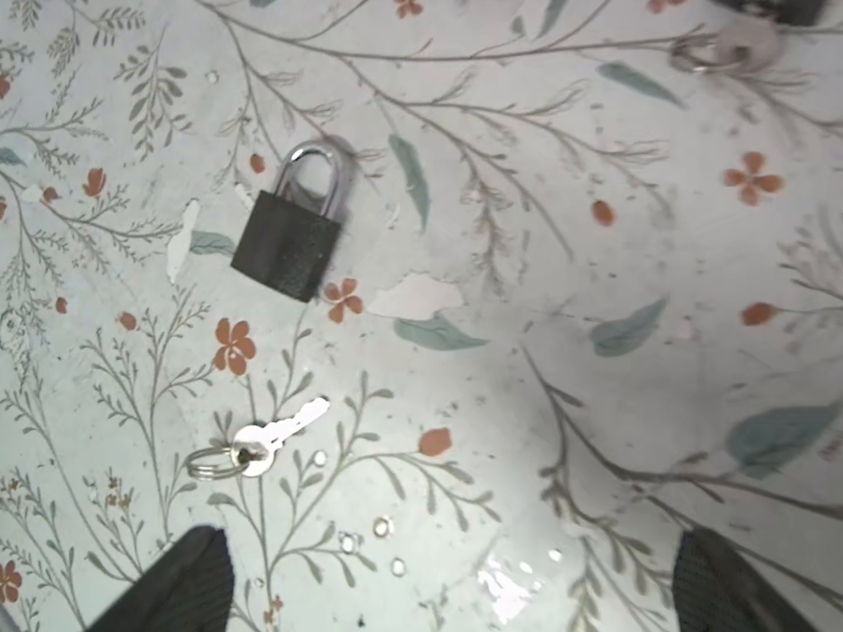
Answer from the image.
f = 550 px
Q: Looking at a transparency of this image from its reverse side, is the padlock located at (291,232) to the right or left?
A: right
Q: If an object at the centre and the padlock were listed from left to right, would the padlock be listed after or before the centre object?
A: before
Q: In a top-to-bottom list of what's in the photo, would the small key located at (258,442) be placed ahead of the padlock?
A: no
